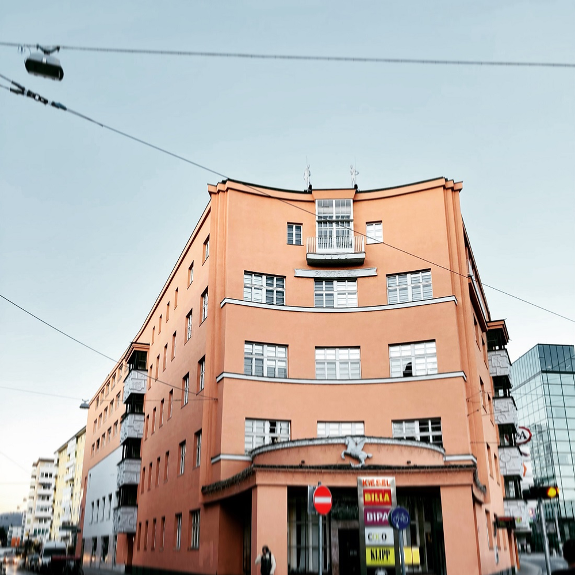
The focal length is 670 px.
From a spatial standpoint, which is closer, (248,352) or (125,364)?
(248,352)

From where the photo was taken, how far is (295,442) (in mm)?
24078

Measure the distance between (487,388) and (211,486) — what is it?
1793cm

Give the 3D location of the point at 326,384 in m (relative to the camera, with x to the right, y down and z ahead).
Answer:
(1.70, 4.23, 29.08)

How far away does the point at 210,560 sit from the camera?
26.3 meters

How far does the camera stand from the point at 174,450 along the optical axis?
34.7 meters

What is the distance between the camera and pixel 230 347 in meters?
28.9

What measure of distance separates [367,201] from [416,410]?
1053cm

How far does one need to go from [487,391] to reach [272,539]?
19362mm

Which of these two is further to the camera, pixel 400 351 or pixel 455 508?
pixel 400 351

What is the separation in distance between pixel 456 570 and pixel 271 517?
6311 millimetres

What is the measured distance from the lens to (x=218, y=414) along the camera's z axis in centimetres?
2819

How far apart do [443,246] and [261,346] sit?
30.9 ft

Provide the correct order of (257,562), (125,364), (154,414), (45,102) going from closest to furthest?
(45,102), (257,562), (154,414), (125,364)

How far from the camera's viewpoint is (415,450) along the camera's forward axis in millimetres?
23984

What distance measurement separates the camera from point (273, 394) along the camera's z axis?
1128 inches

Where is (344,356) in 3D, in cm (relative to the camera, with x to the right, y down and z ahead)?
(254, 309, 2989)

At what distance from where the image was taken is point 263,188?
3250 cm

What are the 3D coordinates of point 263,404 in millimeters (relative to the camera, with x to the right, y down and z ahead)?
(-1041, 4987, 28359)

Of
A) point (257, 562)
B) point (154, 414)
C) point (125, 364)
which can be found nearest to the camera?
point (257, 562)

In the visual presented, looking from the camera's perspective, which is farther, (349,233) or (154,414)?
(154,414)

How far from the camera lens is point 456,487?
2277 cm

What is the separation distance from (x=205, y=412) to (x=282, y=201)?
1088cm
